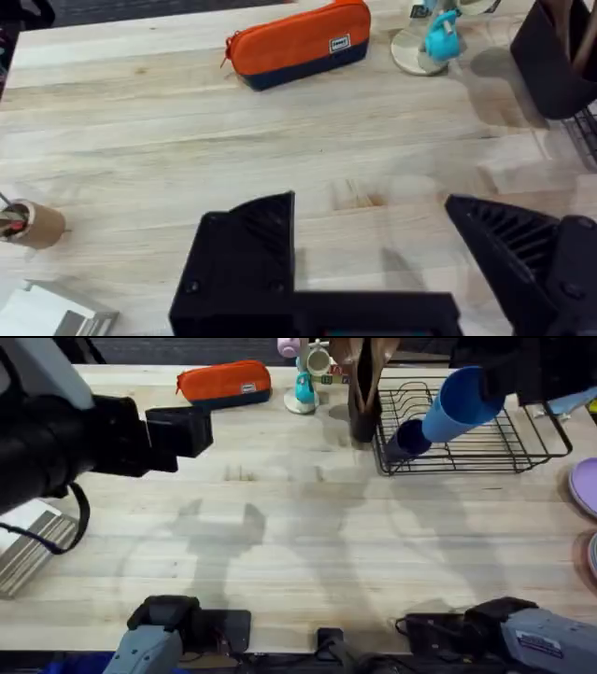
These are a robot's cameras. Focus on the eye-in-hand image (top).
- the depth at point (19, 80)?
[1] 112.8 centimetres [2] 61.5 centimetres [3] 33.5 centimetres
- 2
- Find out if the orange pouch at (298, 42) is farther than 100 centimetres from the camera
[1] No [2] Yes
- 1
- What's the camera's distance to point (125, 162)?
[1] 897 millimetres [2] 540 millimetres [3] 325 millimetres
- 2
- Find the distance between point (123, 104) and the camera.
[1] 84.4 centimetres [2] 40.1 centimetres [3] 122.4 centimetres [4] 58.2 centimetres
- 4
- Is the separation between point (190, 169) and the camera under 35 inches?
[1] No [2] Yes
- 2
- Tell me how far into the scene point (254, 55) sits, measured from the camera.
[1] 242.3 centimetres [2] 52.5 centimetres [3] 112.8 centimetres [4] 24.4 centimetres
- 2
